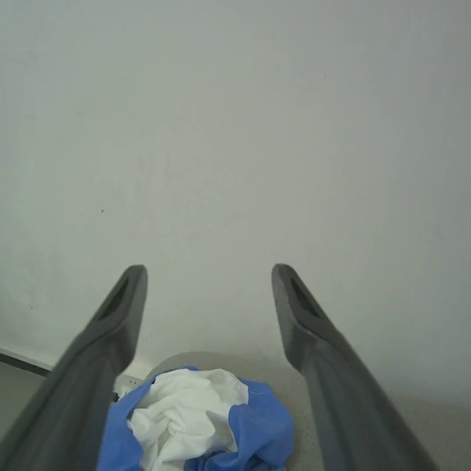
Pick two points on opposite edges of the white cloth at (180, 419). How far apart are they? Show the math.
True span: about 11.5 cm
Opposite edges: (128, 419), (227, 419)
Apparent span = 227 - 128 = 99 px
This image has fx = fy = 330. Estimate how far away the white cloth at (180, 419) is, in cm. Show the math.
Distance from the camera = focal length * true span / apparent span = 330 * 11.5 / 99 = 38.3 cm
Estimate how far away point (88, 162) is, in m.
0.662
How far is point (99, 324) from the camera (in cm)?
7.8
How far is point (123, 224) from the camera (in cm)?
68.5
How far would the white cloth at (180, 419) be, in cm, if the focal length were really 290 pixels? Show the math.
Distance from the camera = focal length * true span / apparent span = 290 * 11.5 / 99 = 33.7 cm
